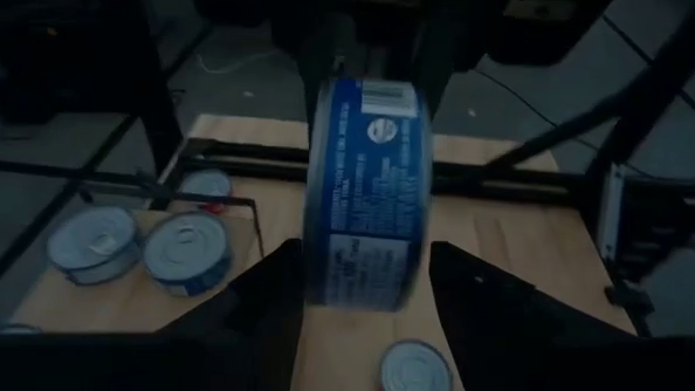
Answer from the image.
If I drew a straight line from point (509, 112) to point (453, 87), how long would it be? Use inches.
18.0 in
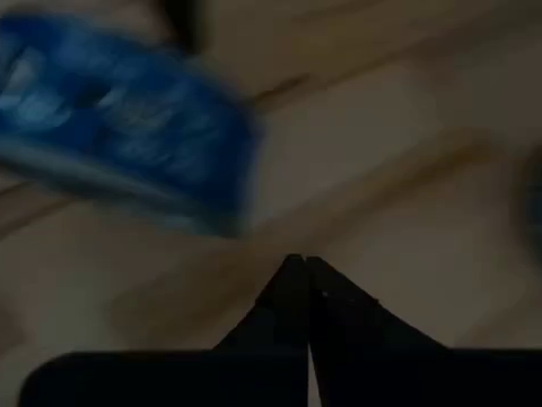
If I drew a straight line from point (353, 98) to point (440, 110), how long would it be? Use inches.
1.8 in
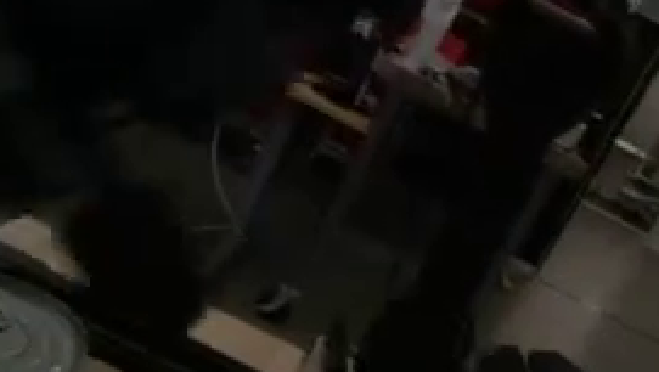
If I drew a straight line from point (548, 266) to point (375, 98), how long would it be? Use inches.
91.7 in
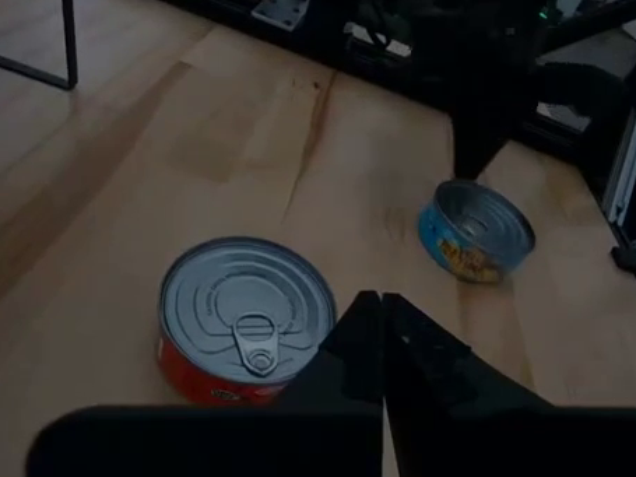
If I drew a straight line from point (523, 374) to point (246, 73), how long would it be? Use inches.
14.4 in
